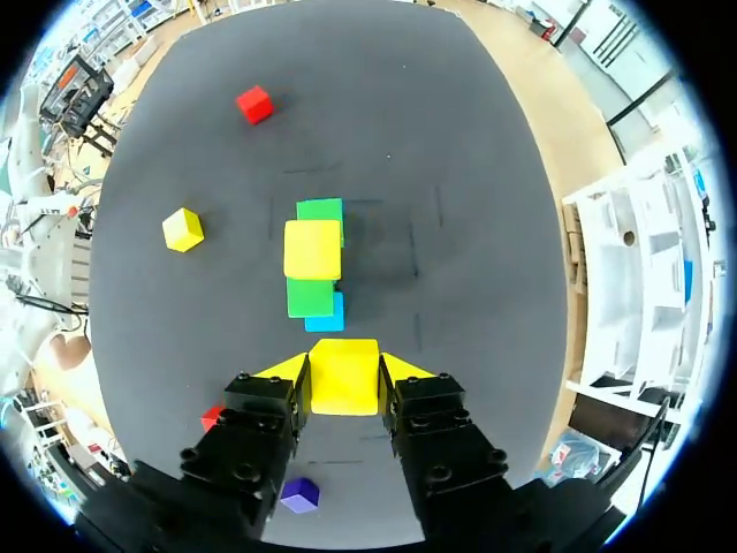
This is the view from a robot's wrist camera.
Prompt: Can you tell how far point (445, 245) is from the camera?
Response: 219 millimeters

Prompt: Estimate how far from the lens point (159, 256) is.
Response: 211 millimeters

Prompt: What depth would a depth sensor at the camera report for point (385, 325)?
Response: 211 millimeters

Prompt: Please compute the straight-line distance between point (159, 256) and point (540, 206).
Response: 454 millimeters

